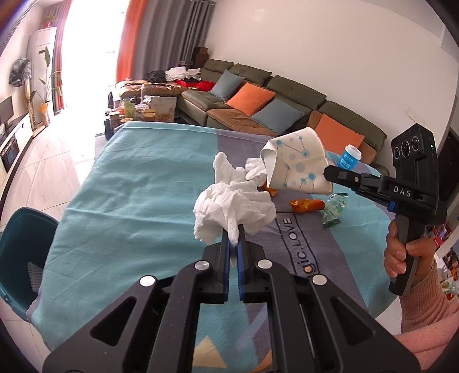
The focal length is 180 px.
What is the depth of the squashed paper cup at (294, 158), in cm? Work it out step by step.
Actual size ≈ 7.8 cm
Edge pixels: (289, 133), (301, 192)
Apparent size = √((301 − 289)² + (192 − 133)²) = 60 px
Depth = focal length × actual size / apparent size = 180 × 7.8 / 60 = 23.4 cm
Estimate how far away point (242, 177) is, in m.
0.175
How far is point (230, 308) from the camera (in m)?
0.133
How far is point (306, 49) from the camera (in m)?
1.406
